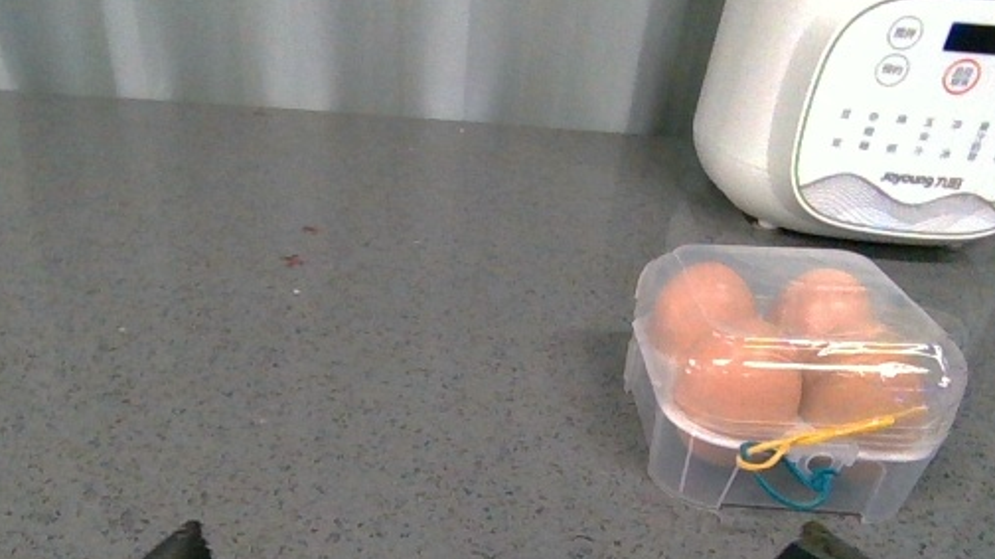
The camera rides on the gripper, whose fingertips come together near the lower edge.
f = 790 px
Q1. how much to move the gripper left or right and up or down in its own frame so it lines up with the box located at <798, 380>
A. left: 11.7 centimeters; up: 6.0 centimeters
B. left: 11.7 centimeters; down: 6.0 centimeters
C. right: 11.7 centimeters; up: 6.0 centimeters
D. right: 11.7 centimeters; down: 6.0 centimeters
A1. D.

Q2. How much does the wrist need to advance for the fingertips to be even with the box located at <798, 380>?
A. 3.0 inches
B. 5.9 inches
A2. B.

